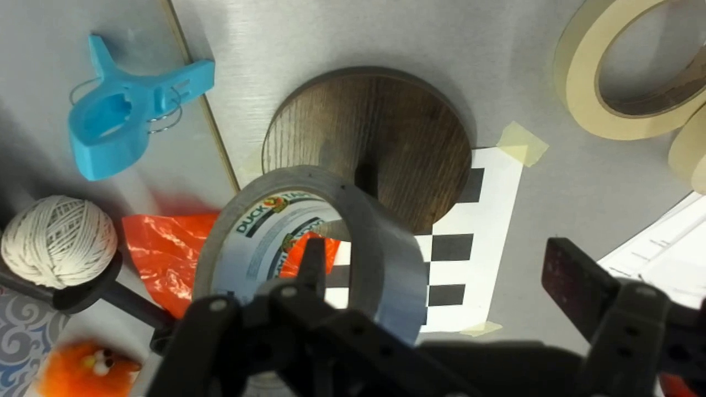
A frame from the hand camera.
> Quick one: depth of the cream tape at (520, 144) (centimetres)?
32.8 cm
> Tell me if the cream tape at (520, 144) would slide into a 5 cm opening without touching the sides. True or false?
true
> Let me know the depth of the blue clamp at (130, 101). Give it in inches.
9.1 in
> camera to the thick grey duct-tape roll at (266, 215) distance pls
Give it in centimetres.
20.7 cm
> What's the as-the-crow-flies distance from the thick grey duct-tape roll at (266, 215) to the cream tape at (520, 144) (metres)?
0.224 m
